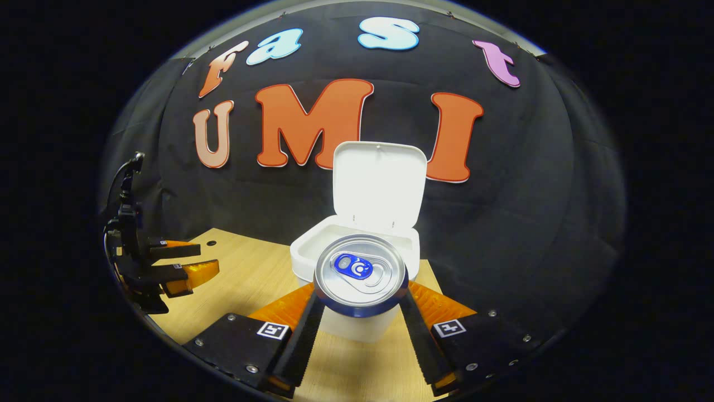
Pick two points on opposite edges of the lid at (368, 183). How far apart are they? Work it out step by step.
Actual span: about 19.1 cm
Opposite edges: (333, 181), (423, 188)
Apparent span = sqrt((423 - 333)^2 + (188 - 181)^2) = 90 px
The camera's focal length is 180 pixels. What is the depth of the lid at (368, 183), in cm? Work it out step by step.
Depth = focal length * actual span / apparent span = 180 * 19.1 / 90 = 38.2 cm
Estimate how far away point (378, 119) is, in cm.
42.5
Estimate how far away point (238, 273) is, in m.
0.480
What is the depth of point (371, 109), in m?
0.412
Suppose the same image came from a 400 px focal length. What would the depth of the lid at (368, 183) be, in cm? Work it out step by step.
Depth = focal length * actual span / apparent span = 400 * 19.1 / 90 = 84.9 cm
